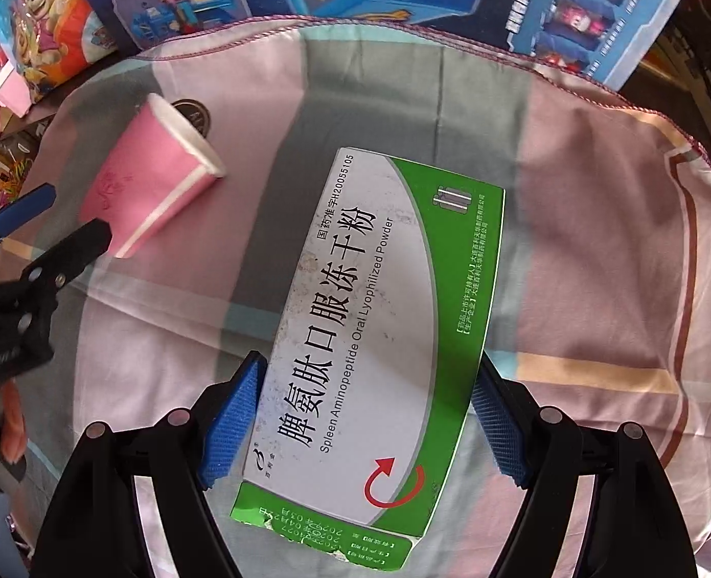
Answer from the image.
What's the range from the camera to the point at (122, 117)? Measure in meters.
0.205 meters
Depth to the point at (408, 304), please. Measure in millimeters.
105 millimeters
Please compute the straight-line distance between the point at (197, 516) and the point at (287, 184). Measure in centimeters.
17.0 centimeters
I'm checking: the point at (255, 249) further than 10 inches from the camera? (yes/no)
no
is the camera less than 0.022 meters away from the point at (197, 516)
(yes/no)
no
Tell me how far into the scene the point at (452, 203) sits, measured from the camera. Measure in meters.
0.111 meters
